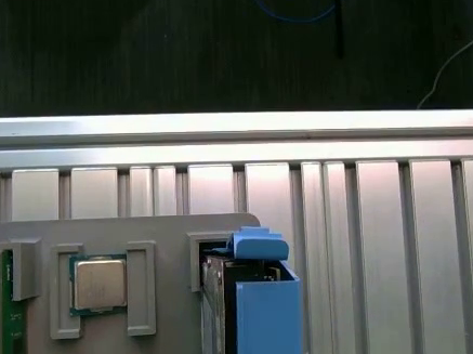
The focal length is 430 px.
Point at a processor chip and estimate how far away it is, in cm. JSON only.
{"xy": [99, 277], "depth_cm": 26.7}
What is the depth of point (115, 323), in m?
0.275
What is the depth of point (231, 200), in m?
0.294
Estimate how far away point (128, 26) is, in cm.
114.2
